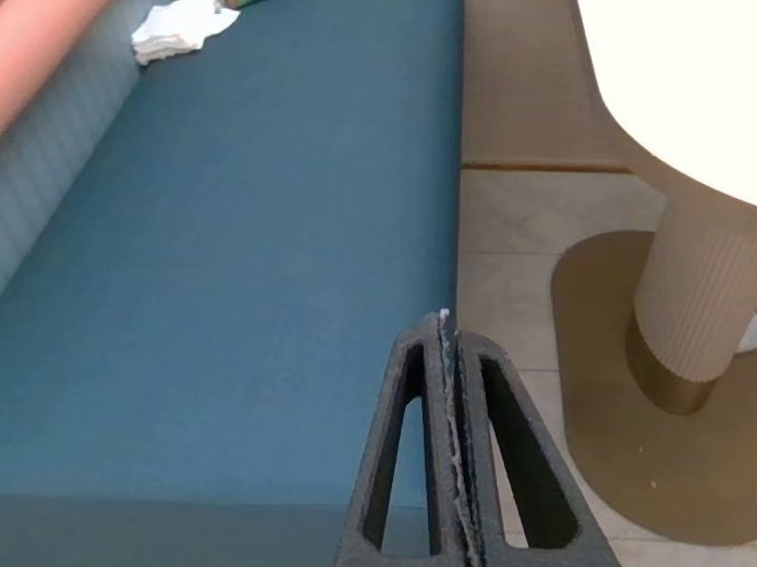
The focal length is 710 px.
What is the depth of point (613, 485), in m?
1.124
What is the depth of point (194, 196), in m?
0.894
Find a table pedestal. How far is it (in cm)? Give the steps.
Pixel: (684, 426)
Edge pixels: (659, 229), (702, 543)
Span in pixels = sqrt((702 - 659)^2 + (543 - 229)^2) = 317 px
Physical span ≈ 48.2 cm
Depth = focal length * physical span / span in pixels = 710 * 48.2 / 317 = 108.0 cm
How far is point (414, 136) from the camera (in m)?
0.961
